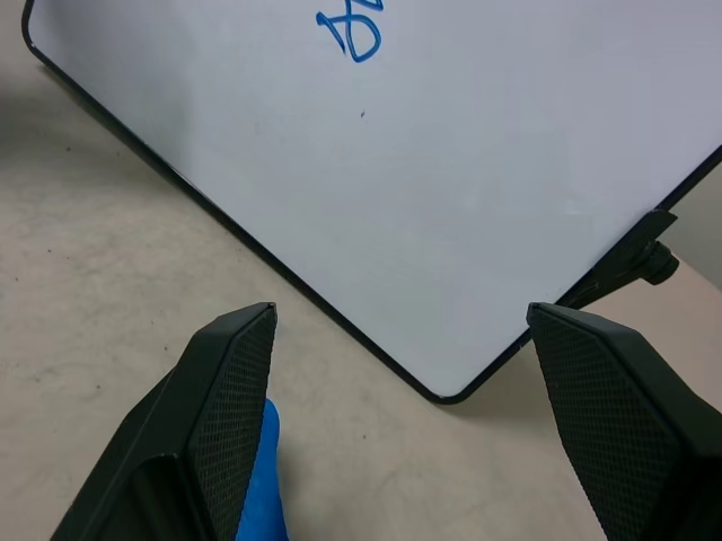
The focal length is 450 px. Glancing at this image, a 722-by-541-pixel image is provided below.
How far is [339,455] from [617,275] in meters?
0.139

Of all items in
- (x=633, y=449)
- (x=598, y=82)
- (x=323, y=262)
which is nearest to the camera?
(x=633, y=449)

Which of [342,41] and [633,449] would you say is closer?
[633,449]

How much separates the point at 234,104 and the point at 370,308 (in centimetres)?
12.1

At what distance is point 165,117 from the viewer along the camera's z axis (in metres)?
0.239

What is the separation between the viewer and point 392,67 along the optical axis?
18.7 cm

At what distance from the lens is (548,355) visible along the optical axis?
95mm

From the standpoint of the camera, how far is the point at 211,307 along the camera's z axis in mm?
212

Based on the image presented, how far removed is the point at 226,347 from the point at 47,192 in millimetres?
193

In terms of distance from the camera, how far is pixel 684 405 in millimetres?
61

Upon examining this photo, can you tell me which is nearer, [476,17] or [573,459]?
[573,459]

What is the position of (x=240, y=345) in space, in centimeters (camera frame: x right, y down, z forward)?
(-2.0, 1.3, 7.8)

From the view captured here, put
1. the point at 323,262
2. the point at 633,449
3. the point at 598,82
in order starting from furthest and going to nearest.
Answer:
1. the point at 323,262
2. the point at 598,82
3. the point at 633,449

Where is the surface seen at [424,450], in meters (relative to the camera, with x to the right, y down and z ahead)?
(0.034, 0.087, 0.214)

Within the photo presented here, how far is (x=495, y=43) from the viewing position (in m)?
0.171

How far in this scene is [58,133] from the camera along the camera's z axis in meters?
0.240

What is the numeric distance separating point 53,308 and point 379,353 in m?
0.147

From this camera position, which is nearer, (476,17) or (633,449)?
(633,449)

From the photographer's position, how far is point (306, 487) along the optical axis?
0.577 ft

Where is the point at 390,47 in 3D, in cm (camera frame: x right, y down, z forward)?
(1.5, -9.3, 18.5)

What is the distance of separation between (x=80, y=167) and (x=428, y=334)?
0.653ft

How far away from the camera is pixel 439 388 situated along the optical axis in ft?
0.730

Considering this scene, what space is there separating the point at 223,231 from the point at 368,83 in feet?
0.371
